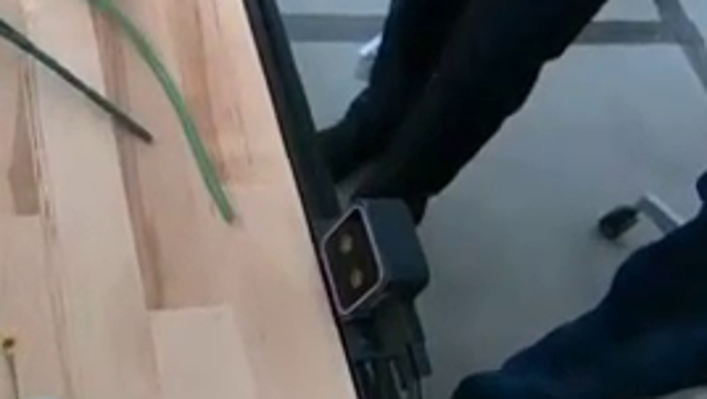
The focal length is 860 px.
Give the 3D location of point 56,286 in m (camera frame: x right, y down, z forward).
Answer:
(-0.140, 0.040, 0.385)

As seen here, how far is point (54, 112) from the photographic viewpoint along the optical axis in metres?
0.438

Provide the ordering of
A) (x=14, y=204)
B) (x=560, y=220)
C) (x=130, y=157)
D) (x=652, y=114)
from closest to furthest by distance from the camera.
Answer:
(x=14, y=204)
(x=130, y=157)
(x=560, y=220)
(x=652, y=114)

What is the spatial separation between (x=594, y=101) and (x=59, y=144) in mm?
1714

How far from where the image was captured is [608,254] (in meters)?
1.763

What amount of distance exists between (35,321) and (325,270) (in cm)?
15.1

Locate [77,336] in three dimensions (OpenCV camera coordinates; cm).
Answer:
(-12.7, 6.3, 37.6)

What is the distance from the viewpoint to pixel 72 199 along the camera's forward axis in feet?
1.357

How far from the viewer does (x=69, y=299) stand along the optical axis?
38.4cm

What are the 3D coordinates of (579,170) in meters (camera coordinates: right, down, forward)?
(0.442, -0.052, 1.866)

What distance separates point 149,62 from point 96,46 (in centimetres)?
3.1

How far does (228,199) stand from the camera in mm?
450

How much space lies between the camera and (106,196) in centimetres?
42.3

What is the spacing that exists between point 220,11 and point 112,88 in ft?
0.308

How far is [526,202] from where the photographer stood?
1759 mm

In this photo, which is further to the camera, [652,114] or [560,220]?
[652,114]

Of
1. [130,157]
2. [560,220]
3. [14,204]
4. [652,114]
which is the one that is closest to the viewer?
[14,204]

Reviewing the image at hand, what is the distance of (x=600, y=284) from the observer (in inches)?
67.46

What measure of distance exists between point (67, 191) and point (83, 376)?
0.100 meters

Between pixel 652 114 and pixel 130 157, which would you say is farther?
pixel 652 114

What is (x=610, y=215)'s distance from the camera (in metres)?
1.779

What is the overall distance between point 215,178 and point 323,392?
0.419ft
